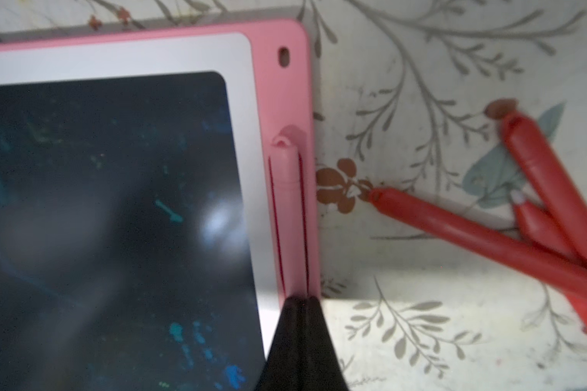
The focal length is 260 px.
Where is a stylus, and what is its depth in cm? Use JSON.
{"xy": [284, 152], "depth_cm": 7.6}
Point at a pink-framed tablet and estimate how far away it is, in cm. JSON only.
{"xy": [117, 139], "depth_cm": 8.3}
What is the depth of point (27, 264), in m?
0.105
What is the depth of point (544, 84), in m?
0.069
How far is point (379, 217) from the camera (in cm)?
8.7
